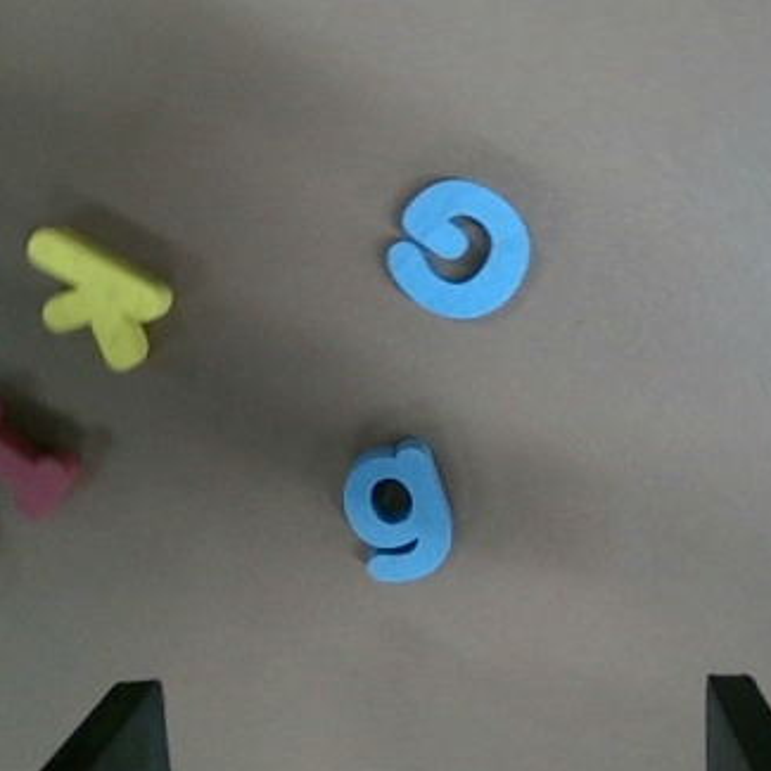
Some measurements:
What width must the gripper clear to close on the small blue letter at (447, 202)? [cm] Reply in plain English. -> That'd be about 3.1 cm.
